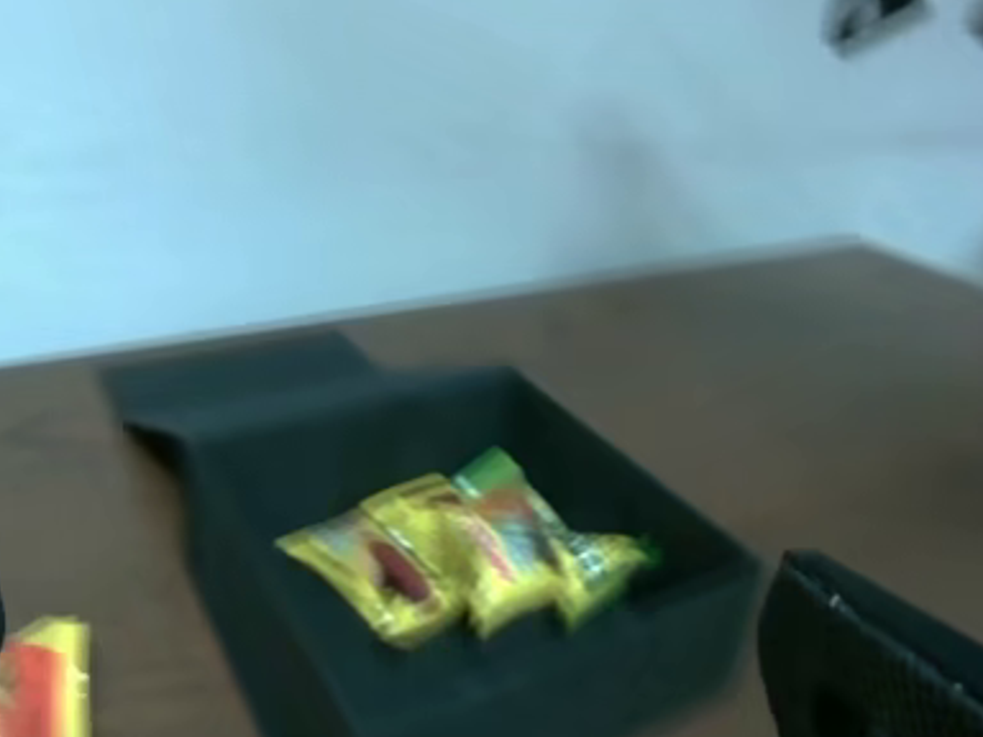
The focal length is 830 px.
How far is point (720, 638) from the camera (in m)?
0.35
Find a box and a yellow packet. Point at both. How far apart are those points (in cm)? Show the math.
Box: pixel (285, 426), depth ≈ 42.5 cm
Yellow packet: pixel (405, 600), depth ≈ 38.9 cm
Gap across the image ≈ 9.7 cm
Depth gap = 42.5 - 38.9 = 3.6 cm
Total distance = √(gap across the image² + depth gap²) = √(9.7² + 3.6²) = 10.3 cm
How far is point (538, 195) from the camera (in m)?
0.82
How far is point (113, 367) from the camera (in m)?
0.62
